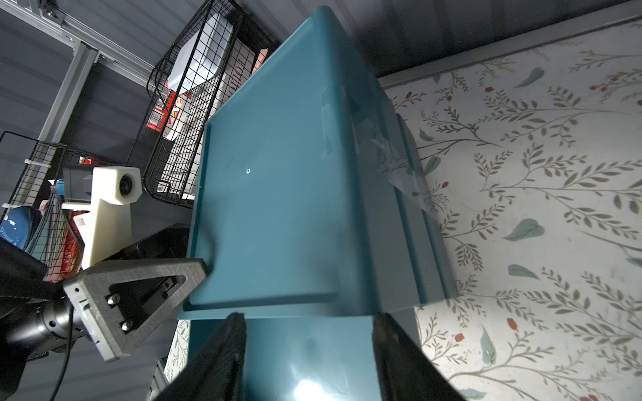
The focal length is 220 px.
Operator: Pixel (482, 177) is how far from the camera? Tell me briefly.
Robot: From the lens, pixel (482, 177) is about 26.4 centimetres away.
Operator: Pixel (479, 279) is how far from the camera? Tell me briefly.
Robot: From the lens, pixel (479, 279) is about 24.3 centimetres away.
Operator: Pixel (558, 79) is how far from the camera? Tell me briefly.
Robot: From the lens, pixel (558, 79) is about 24.2 centimetres away.
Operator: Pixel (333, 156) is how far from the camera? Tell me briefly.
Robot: From the lens, pixel (333, 156) is about 12.7 centimetres away.
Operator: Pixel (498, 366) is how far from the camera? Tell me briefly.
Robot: From the lens, pixel (498, 366) is about 21.7 centimetres away.
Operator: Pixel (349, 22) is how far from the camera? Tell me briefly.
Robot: From the lens, pixel (349, 22) is about 33.7 centimetres away.
